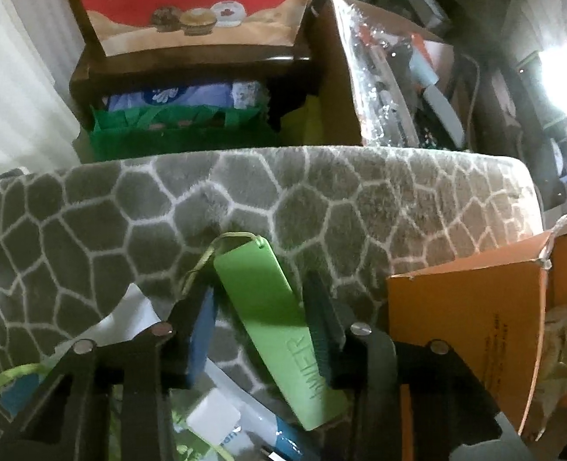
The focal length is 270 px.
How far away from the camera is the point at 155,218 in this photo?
12.5 cm

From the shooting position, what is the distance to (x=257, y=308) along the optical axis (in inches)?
4.58

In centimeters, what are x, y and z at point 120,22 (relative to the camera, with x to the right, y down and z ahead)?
(-23.1, -30.1, 25.1)

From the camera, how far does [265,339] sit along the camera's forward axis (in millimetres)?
114

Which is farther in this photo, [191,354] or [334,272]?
[334,272]

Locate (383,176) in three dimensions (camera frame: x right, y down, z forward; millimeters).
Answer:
(63, -32, 157)

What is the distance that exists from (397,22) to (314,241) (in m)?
0.56

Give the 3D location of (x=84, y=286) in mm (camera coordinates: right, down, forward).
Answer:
(-103, 32, 111)

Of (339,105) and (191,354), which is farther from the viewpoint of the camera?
(339,105)

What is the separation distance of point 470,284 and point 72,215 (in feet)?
0.62

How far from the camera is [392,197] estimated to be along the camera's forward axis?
15.7cm

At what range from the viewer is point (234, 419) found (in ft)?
0.36

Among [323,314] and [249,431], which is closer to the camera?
[323,314]

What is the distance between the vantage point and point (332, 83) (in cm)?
38.5

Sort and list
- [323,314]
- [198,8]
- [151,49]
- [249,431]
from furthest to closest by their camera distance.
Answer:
[151,49], [198,8], [249,431], [323,314]

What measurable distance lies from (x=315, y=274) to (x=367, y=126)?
27.6cm

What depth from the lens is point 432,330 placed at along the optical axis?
104 mm

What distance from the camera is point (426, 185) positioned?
0.17 metres

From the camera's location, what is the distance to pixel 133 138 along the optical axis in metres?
0.35

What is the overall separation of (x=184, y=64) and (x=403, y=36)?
1.432ft

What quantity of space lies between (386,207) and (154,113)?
1.205 feet

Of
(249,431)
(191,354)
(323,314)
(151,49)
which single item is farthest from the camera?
(151,49)

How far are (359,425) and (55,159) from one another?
463mm
